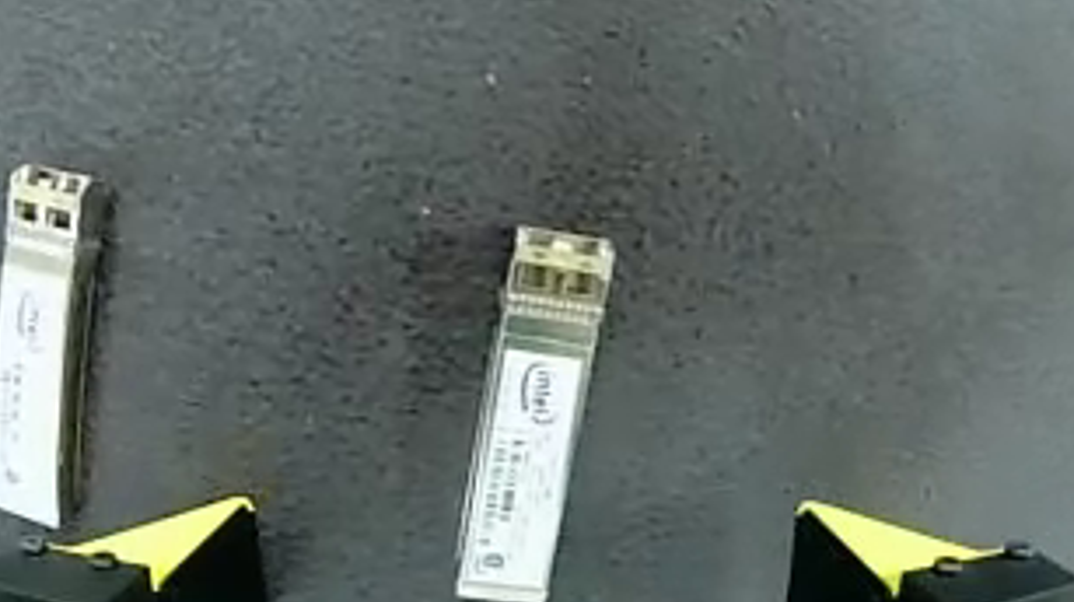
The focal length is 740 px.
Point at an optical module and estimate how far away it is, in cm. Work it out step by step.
Location: (537, 411)
Edges: (480, 409), (579, 428)
Size in the image = √((579 − 480)² + (428 − 409)²) = 101 px
Real size ≈ 1.5 cm
Distance from the camera = focal length × real size / size in the image = 740 × 1.5 / 101 = 11.0 cm
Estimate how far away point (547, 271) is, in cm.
10.2
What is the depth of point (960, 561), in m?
0.069
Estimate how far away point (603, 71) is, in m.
0.113
